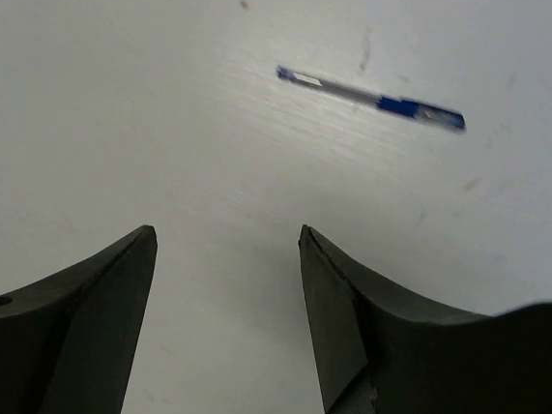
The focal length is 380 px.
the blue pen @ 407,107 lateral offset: right 13.2 centimeters
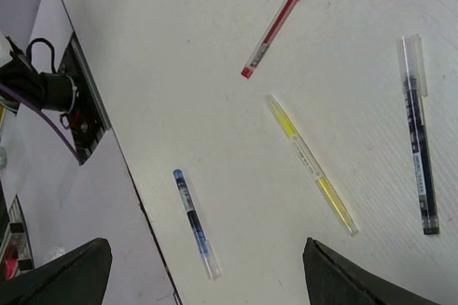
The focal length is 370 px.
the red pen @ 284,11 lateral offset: right 6.2 centimeters
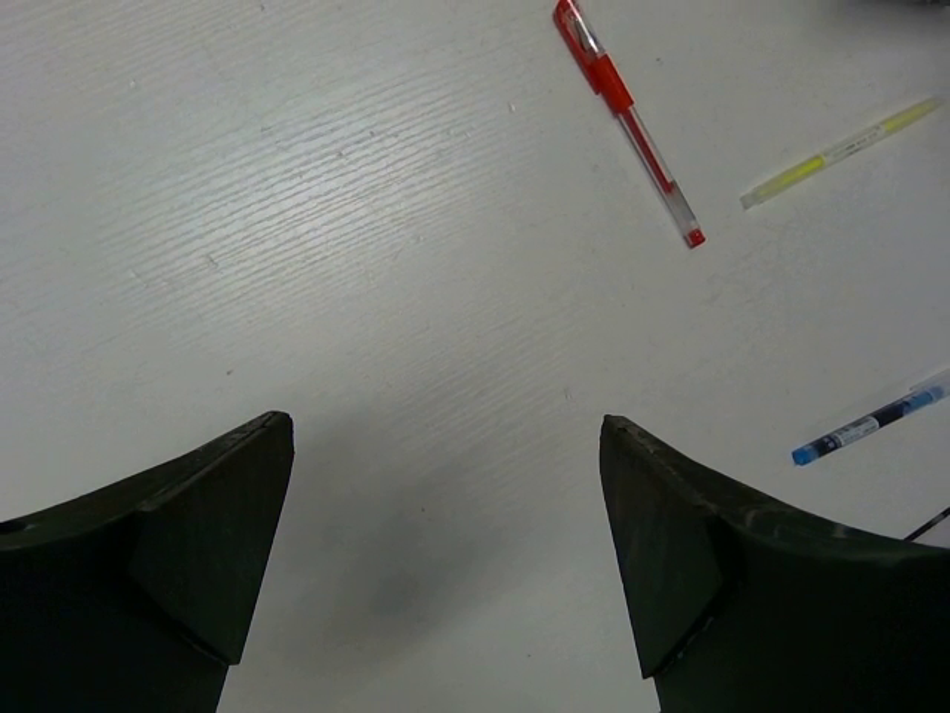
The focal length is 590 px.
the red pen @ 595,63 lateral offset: right 7.2 centimeters
